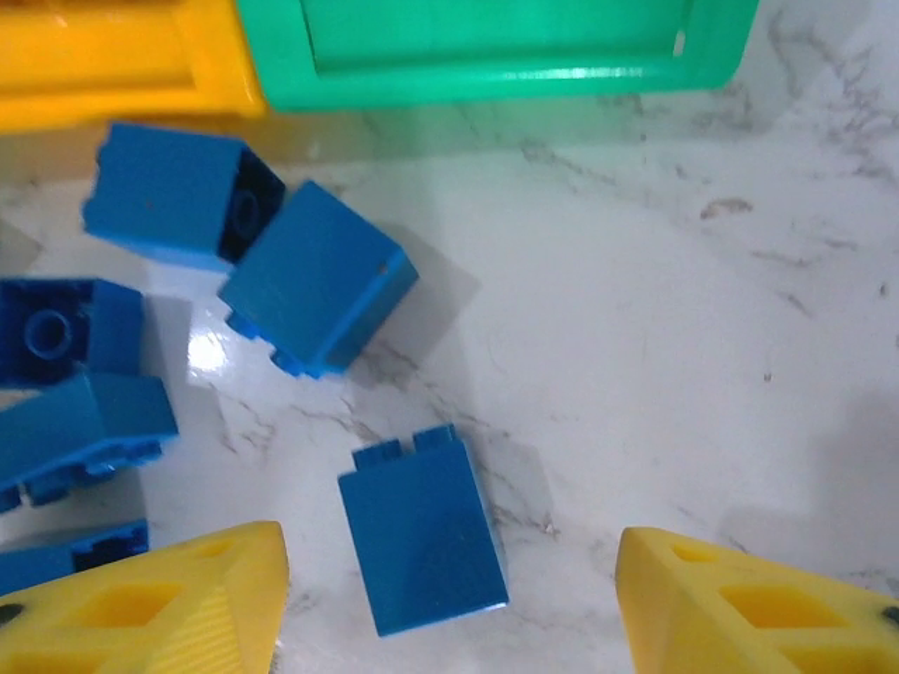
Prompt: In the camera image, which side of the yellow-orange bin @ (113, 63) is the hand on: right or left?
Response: right

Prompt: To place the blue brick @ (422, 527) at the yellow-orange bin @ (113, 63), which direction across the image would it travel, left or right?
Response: left

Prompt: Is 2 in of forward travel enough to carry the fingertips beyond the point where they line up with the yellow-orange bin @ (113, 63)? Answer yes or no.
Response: no

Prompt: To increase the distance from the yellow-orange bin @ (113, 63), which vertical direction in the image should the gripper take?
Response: down

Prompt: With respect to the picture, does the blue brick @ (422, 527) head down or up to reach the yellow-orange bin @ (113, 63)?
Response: up

